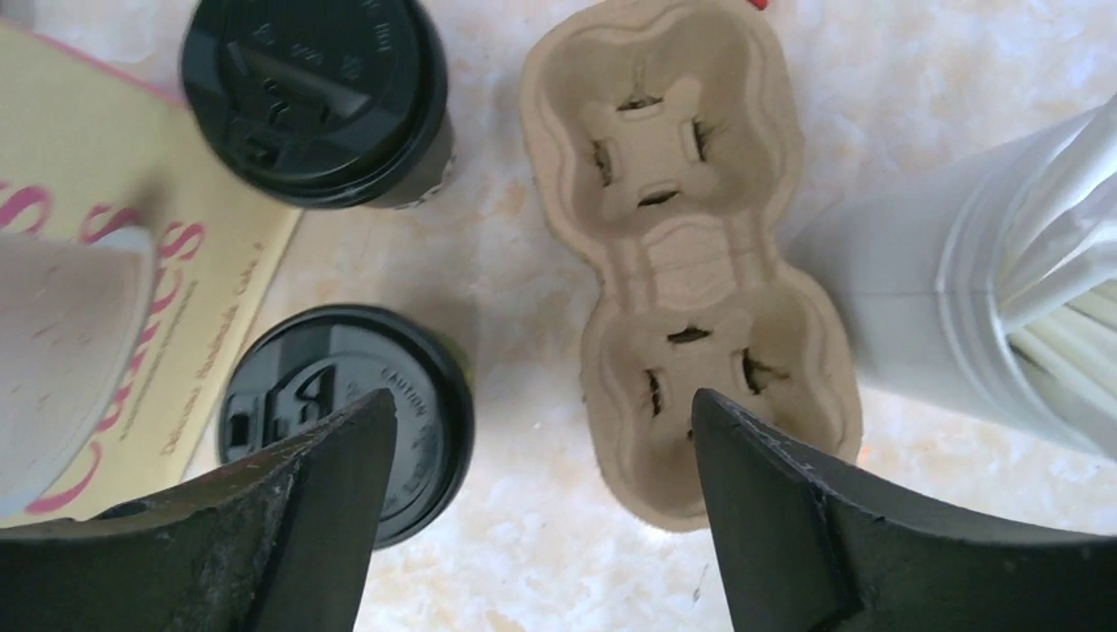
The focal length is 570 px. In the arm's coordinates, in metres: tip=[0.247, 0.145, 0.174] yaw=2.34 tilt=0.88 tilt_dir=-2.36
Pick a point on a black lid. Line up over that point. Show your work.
Black lid: pixel (312, 75)
Where the gripper would land: (554, 361)
Gap right in the image ≈ -0.079 m
Gap up in the image ≈ 0.101 m
Image right, in the arm's axes = (cos(yaw), sin(yaw)) = (cos(2.34), sin(2.34)) = (-0.696, 0.718)
Image up, in the arm's axes = (-sin(yaw), cos(yaw)) = (-0.718, -0.696)
Move = gap right · image right + gap up · image up = -0.079 · (-0.696, 0.718) + 0.101 · (-0.718, -0.696) = (-0.018, -0.127) m
Goal = tip + move = (0.247, 0.145) + (-0.018, -0.127) = (0.229, 0.018) m
Distance to move = √((-0.018)² + (-0.127)²) = 0.128 m
Lined up to begin with (within 0.02 m)? 0.128 ≥ 0.02, so no
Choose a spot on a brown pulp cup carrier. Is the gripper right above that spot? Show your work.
Brown pulp cup carrier: pixel (664, 137)
Where the gripper would land: (554, 361)
Gap right in the image ≈ 0.051 m
Gap up in the image ≈ 0.108 m
Image right, in the arm's axes = (cos(yaw), sin(yaw)) = (cos(2.34), sin(2.34)) = (-0.696, 0.718)
Image up, in the arm's axes = (-sin(yaw), cos(yaw)) = (-0.718, -0.696)
Move = gap right · image right + gap up · image up = 0.051 · (-0.696, 0.718) + 0.108 · (-0.718, -0.696) = (-0.113, -0.039) m
Goal = tip + move = (0.247, 0.145) + (-0.113, -0.039) = (0.134, 0.106) m
Distance to move = √((-0.113)² + (-0.039)²) = 0.120 m
Lined up (within 0.02 m)? 0.120 ≥ 0.02, so no
